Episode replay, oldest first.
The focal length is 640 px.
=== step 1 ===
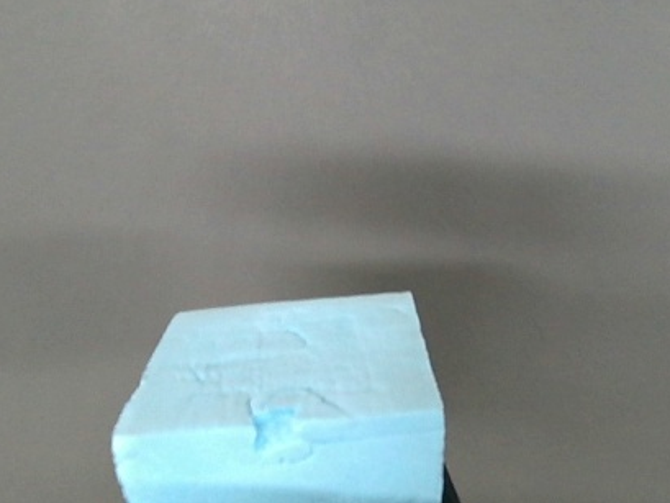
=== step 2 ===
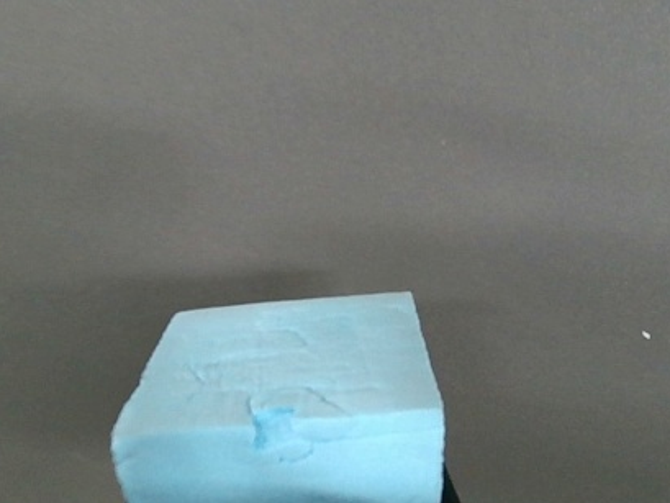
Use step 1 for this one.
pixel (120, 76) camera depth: 10.8 in
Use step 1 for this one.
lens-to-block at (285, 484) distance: 4.5 in
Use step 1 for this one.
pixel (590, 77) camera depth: 10.7 in
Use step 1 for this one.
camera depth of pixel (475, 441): 13.0 in
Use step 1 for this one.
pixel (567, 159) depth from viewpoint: 11.2 in
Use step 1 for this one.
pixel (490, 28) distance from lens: 10.5 in
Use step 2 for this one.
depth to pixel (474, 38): 7.4 in
